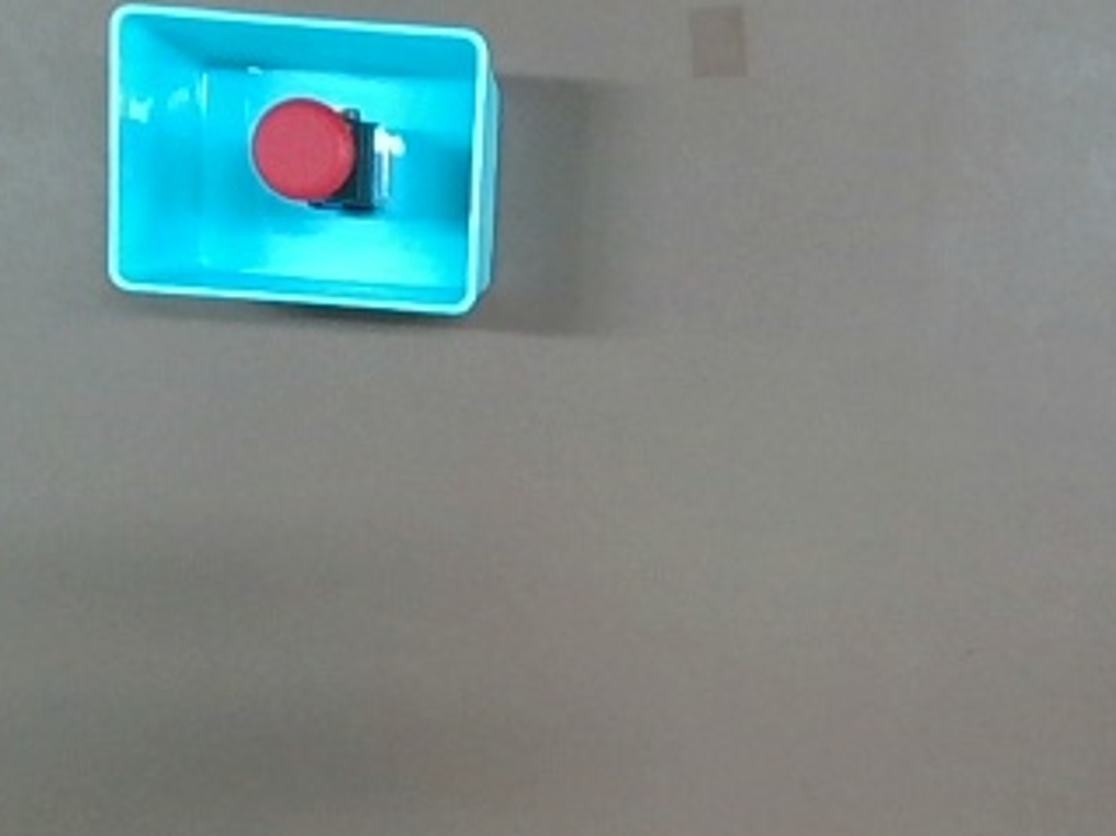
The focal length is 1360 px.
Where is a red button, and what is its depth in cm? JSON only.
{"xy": [302, 138], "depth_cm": 51.1}
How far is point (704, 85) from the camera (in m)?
0.588
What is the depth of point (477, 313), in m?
0.601
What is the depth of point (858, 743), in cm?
63.3
